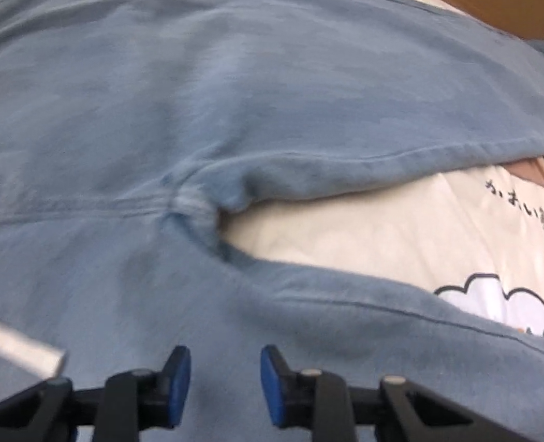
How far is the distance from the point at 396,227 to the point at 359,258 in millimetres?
33

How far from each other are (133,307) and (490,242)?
22.8 centimetres

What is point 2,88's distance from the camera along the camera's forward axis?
19.5cm

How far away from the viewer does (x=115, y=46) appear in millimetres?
219

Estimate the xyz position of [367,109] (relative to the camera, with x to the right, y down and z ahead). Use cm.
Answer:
(6.6, -7.6, 24.7)

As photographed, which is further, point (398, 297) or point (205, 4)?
point (205, 4)

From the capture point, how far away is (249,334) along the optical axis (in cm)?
17.7

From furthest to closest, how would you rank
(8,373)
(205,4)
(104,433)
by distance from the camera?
(205,4) > (8,373) > (104,433)

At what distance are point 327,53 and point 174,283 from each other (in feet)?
0.677

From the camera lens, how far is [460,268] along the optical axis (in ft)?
0.720

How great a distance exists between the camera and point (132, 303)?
6.72 inches

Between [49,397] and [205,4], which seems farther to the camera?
[205,4]

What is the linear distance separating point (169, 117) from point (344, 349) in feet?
0.524

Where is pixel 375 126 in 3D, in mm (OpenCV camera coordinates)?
(68, -63, 239)

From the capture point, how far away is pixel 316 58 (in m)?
0.266

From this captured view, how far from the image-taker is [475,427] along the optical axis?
6.4 cm

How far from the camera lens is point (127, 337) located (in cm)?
16.5
